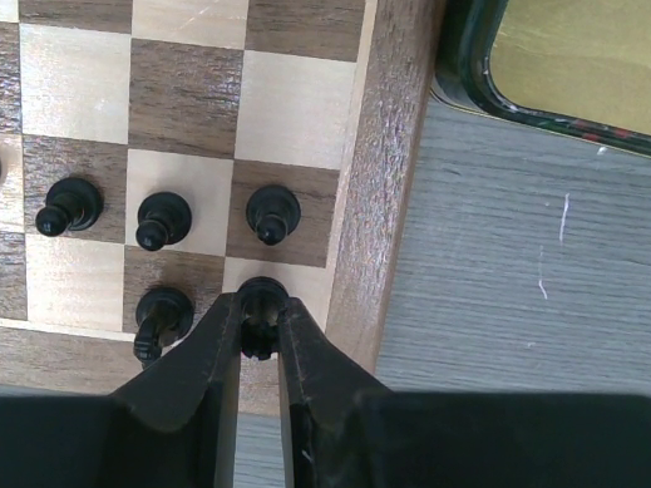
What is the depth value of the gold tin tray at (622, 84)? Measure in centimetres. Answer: ~17.8 cm
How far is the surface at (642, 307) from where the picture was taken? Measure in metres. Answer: ~0.207 m
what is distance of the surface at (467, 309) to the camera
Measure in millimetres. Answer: ~202 mm
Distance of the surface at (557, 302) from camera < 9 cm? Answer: no
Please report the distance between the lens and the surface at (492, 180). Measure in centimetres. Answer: ~18.8 cm
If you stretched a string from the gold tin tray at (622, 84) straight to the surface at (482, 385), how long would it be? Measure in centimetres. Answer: ~11.4 cm
